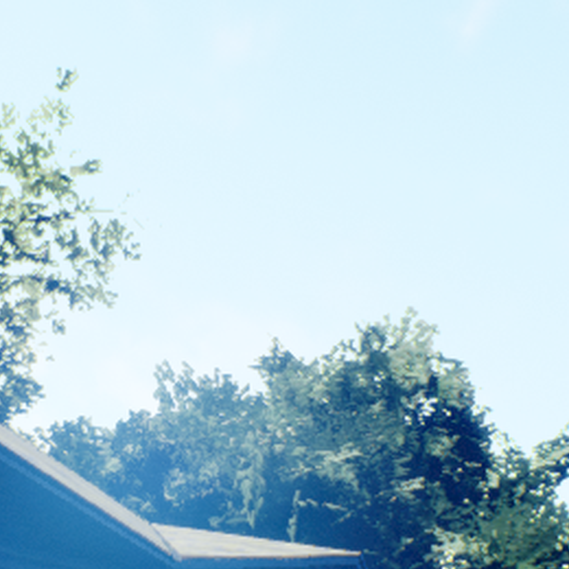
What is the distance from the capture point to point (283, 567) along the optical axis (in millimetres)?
12557

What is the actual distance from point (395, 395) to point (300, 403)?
18.5 ft

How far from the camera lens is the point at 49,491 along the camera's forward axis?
7043 mm

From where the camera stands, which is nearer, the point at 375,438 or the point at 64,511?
the point at 64,511

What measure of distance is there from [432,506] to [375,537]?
7.83m

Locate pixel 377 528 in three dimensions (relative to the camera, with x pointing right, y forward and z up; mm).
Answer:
(4341, 32302, -11609)

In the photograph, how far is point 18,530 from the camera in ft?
33.7

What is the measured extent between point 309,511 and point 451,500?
11719 millimetres

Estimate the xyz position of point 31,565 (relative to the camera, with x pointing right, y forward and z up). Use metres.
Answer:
(-4.42, 11.15, -4.97)

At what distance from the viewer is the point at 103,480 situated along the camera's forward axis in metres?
39.9

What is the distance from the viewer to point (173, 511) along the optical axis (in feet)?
113

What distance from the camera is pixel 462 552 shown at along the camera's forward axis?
34742 millimetres

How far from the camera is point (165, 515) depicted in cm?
3648

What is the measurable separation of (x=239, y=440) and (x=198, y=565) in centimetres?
2766

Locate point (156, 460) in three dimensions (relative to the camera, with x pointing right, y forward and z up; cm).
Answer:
(-681, 3597, -959)

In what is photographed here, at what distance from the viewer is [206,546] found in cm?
1124

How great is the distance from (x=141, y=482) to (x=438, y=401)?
17532 millimetres

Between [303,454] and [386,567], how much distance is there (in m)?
7.25

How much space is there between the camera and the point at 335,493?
32.1 m
